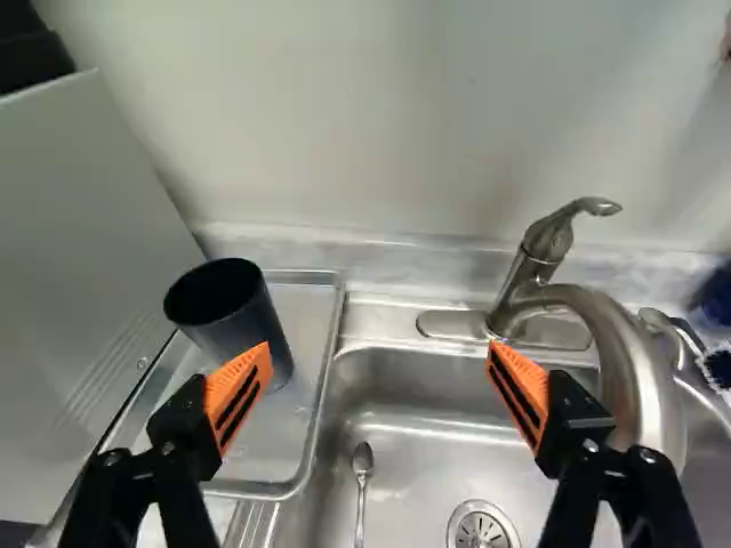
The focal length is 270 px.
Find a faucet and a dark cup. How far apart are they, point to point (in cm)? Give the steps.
Faucet: pixel (637, 393), depth ≈ 16.2 cm
Dark cup: pixel (219, 301), depth ≈ 30.6 cm
Offset across the image ≈ 33.9 cm
Depth offset = 30.6 − 16.2 = 14.4 cm
Straight-line distance = √(offset across the image² + depth offset²) = √(33.9² + 14.4²) = 36.8 cm
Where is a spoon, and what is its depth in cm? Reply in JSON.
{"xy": [361, 462], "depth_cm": 46.8}
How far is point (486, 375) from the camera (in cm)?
42.7
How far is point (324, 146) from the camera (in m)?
0.361
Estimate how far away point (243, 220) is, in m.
0.462
